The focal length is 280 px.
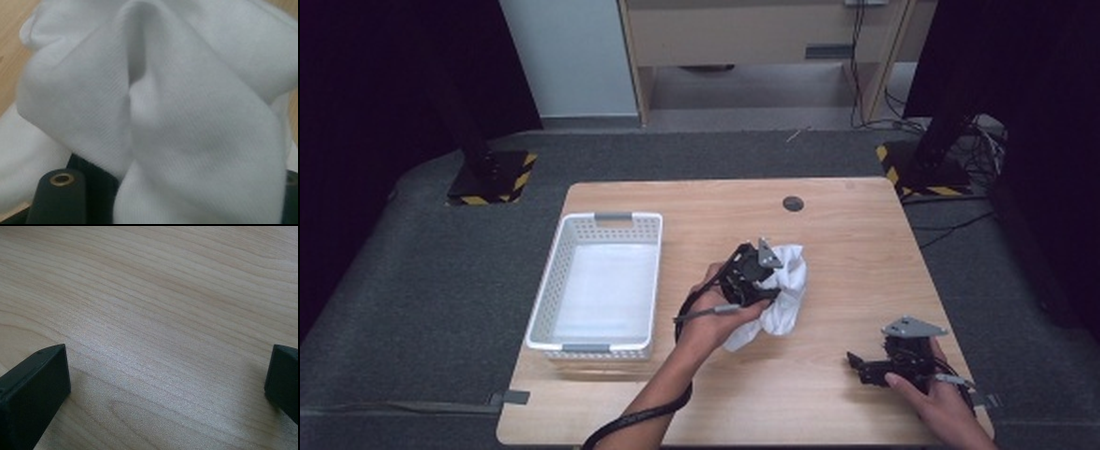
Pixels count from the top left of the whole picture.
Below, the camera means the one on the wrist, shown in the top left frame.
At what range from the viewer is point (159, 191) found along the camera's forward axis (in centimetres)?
7.0

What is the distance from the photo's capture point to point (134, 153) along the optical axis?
0.073 meters

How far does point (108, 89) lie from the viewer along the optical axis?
0.070 metres

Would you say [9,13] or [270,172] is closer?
[270,172]

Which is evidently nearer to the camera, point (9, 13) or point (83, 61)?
point (83, 61)

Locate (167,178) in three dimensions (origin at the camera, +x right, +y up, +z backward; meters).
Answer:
(0.004, -0.016, -0.067)

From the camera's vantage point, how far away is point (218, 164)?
0.208 feet

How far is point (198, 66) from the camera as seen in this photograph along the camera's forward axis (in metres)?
0.063

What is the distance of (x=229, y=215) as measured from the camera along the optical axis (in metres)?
0.063

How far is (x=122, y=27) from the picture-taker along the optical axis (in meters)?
0.066

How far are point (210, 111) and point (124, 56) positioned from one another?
0.024 metres

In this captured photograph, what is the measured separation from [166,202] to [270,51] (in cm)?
4.5

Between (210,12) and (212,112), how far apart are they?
0.027 m

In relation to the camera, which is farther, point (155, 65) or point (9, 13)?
point (9, 13)

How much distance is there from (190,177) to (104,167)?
0.086ft

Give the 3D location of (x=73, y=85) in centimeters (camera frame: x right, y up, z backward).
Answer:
(-1.9, 0.7, -7.1)

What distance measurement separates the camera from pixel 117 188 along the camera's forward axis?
0.080 meters

